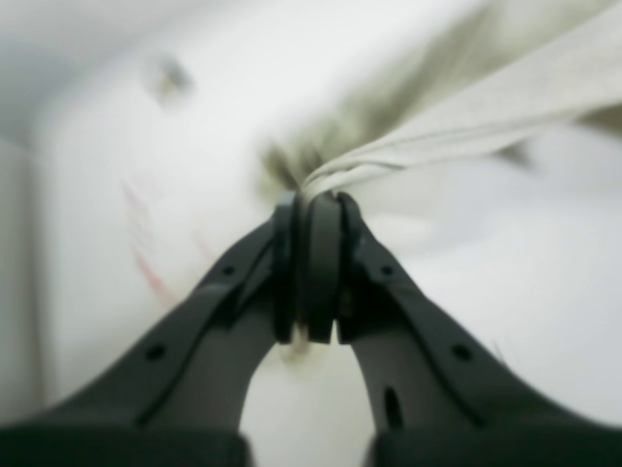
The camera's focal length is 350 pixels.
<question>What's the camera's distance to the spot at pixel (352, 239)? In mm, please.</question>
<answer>96 mm</answer>
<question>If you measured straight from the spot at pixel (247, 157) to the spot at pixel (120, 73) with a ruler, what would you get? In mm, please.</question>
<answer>259 mm</answer>
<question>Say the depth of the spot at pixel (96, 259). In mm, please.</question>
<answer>406 mm</answer>
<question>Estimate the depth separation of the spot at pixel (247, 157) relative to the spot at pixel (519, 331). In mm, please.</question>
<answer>118 mm</answer>
